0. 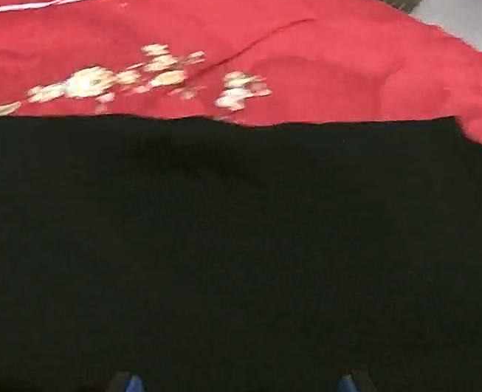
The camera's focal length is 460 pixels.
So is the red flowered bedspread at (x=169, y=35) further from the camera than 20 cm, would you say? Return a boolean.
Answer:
true
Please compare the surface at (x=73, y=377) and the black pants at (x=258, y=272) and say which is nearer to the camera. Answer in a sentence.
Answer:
It's the surface at (x=73, y=377).
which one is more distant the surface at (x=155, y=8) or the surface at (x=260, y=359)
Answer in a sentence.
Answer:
The surface at (x=155, y=8) sits farther back.
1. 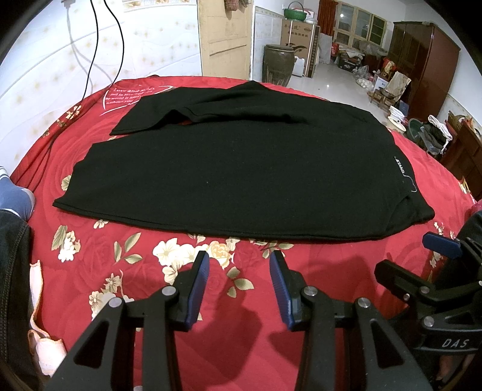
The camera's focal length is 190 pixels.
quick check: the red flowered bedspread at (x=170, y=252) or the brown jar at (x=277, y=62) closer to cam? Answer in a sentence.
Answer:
The red flowered bedspread is nearer.
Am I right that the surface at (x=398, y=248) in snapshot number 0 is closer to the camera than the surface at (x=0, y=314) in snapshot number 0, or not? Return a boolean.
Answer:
false
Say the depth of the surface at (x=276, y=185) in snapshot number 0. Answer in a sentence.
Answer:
The surface at (x=276, y=185) in snapshot number 0 sits about 22.1 cm away.
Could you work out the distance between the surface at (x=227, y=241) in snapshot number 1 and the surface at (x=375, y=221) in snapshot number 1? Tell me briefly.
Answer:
Around 18.0 cm.
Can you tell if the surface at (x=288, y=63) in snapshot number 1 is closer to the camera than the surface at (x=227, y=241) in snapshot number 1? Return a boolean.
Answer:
false
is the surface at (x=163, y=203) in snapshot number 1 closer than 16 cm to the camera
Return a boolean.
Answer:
false
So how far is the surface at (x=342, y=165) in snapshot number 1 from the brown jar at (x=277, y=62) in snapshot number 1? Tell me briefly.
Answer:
roughly 184.1 cm
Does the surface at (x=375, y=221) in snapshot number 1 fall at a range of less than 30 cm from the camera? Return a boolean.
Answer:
true
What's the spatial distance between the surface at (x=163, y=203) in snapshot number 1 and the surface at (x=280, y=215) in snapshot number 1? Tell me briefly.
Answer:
13.0 cm or so.
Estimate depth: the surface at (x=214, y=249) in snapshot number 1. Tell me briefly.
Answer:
Around 17.7 cm.
